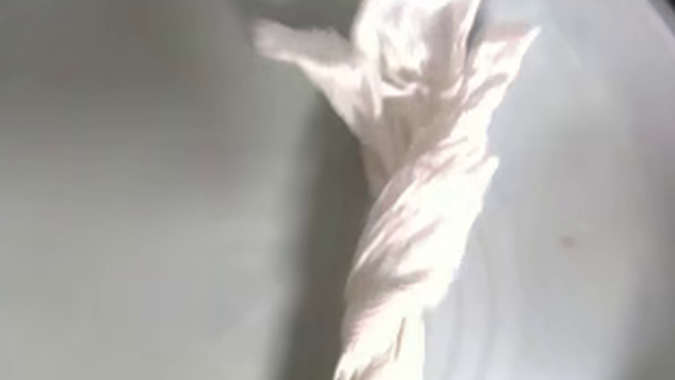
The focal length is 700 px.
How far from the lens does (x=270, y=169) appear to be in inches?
6.42

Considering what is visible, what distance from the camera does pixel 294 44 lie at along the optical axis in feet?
0.522

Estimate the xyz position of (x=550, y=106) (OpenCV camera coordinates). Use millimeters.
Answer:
(44, -17, 162)

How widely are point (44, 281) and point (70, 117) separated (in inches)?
1.58

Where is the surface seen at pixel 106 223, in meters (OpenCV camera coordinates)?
(-0.055, 0.008, 0.160)

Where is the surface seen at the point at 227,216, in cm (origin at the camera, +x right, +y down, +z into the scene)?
(-2.6, 0.6, 16.3)

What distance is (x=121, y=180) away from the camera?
0.525 ft

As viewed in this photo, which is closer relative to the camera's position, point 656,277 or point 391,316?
point 391,316

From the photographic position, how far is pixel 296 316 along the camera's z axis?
0.542 ft

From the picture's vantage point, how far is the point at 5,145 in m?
0.156

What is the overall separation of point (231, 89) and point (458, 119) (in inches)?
1.96

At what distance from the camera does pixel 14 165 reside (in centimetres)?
15.7

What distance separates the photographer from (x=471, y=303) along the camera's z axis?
168mm

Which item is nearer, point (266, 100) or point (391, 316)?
point (391, 316)

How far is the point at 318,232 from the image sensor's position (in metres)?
0.164

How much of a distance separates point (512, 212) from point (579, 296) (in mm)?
24

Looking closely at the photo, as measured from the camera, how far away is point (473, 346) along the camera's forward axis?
0.169 m

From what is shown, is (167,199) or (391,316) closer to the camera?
(391,316)
